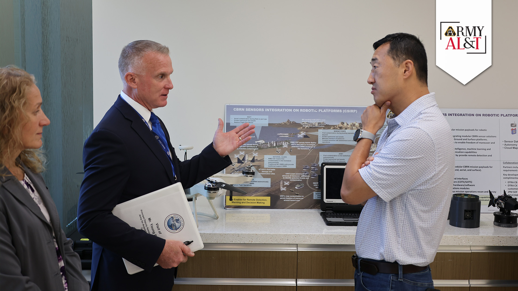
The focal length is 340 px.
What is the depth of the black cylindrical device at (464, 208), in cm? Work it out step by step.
Opposite edges: (464, 193), (464, 227)
True span: about 21.2 cm
Apparent span = 227 - 193 = 34 px
Depth = focal length * true span / apparent span = 340 * 21.2 / 34 = 212.0 cm
